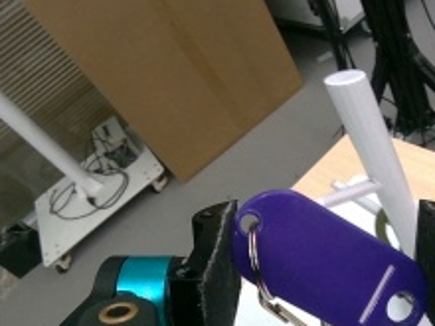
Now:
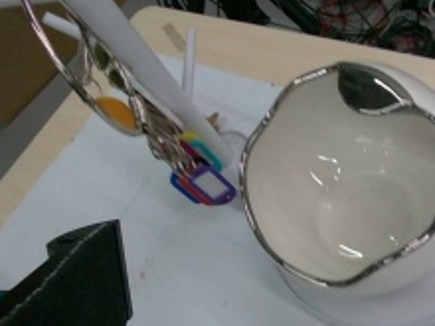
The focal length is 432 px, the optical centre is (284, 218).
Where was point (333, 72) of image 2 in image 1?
out of view
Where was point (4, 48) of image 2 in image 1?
[199, 121]
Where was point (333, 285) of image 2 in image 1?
out of view
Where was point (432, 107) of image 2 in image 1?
out of view
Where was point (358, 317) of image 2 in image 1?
out of view
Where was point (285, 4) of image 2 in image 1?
out of view
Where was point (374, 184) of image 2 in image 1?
out of view
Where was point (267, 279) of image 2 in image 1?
out of view
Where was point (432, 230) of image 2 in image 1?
out of view
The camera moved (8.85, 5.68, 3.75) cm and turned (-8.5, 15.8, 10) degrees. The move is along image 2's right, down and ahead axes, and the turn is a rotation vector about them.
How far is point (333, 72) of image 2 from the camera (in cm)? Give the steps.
In image 1: out of view, so can't triangulate
Depth ≈ 24.5 cm
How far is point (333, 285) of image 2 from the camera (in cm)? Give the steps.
In image 1: out of view, so can't triangulate
Depth ≈ 22.9 cm
